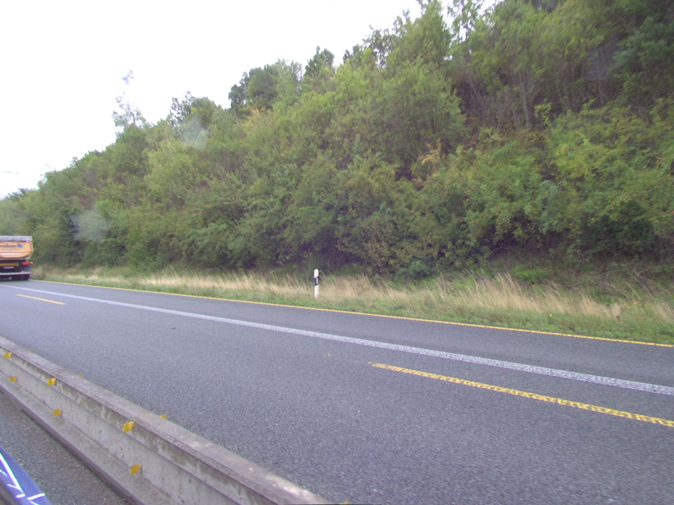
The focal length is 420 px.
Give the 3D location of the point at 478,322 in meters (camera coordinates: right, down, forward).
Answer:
(3.00, 1.45, 8.91)

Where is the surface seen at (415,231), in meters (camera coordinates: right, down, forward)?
(2.61, -0.68, 13.95)

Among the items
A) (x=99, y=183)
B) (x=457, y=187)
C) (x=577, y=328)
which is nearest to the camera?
(x=577, y=328)

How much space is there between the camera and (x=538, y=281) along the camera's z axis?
37.2 feet

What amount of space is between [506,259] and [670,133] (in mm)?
5307

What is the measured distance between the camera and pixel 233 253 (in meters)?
20.6

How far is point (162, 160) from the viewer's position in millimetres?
31094

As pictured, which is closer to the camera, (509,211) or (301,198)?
(509,211)

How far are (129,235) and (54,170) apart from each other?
3149 cm

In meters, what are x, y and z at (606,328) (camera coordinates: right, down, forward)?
(4.89, 1.35, 7.65)

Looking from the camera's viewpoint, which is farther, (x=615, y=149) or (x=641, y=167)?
(x=615, y=149)

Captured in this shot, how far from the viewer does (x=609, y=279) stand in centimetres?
1049

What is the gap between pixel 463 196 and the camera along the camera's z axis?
13377 mm

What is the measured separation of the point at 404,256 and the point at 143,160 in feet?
102

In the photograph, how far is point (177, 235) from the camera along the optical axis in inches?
886

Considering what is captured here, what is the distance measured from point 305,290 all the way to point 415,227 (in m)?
4.45

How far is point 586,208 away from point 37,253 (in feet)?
99.3

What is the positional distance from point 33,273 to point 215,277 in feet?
49.3

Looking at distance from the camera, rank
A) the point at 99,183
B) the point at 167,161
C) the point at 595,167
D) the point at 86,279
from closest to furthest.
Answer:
the point at 595,167 → the point at 86,279 → the point at 167,161 → the point at 99,183

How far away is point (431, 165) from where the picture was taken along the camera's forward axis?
15840mm

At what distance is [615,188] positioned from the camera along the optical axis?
9.99 metres

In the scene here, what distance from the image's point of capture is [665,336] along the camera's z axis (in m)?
7.02

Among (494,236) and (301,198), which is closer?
(494,236)
